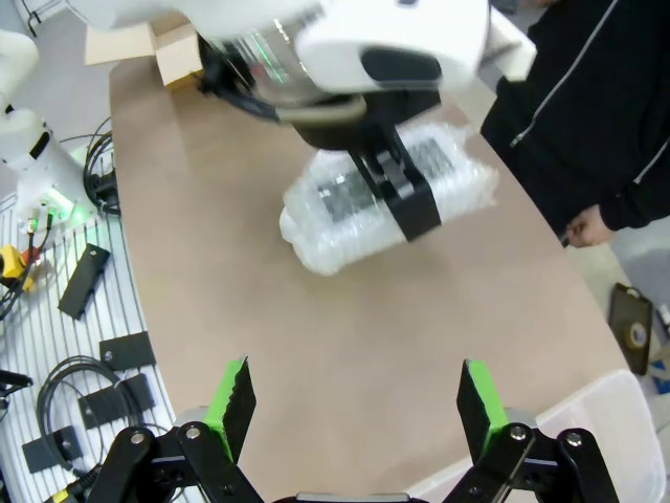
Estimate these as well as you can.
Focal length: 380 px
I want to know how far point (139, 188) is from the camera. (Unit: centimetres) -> Roughly 55.2 centimetres.
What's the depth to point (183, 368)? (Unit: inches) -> Point (183, 368) sits about 17.5 inches away.
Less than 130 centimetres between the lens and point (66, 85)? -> No
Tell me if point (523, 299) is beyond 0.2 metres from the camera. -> Yes
